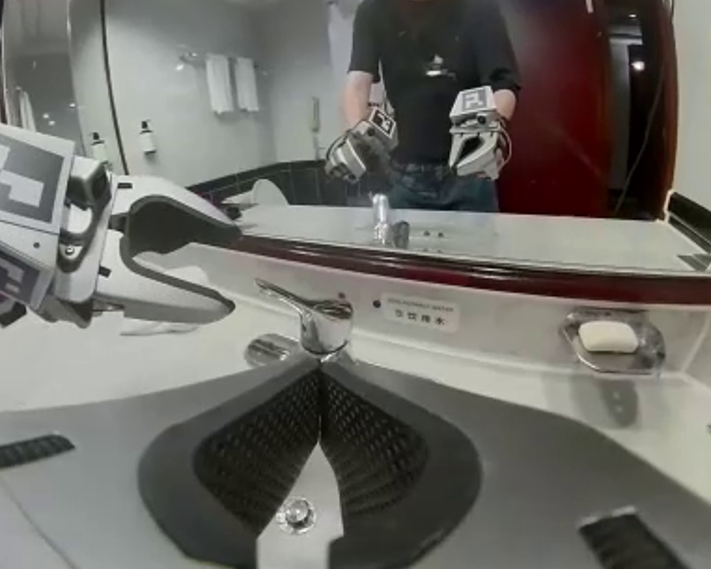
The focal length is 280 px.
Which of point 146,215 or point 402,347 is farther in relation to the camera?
point 402,347

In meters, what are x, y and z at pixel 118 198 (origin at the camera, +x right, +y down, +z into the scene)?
(-0.168, -0.053, 0.153)

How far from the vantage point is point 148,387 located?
325 mm

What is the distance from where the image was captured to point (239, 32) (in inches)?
48.85

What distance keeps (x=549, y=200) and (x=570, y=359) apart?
1.344 metres

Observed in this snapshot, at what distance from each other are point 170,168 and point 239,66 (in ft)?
2.598

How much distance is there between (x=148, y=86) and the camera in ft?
3.064

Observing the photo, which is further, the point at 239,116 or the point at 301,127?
the point at 301,127

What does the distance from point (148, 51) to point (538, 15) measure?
1938 mm

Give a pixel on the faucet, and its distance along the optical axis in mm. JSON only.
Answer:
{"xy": [312, 321], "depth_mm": 279}

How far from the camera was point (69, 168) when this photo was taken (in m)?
0.110

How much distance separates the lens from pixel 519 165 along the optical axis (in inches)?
48.95

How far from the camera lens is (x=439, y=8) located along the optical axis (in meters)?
0.563

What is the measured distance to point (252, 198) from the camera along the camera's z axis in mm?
1530

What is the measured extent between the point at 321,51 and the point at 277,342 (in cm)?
179.8

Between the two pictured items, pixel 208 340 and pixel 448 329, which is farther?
pixel 208 340

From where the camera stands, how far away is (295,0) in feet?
3.935

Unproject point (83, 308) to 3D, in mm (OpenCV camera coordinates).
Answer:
(-161, 24, 129)
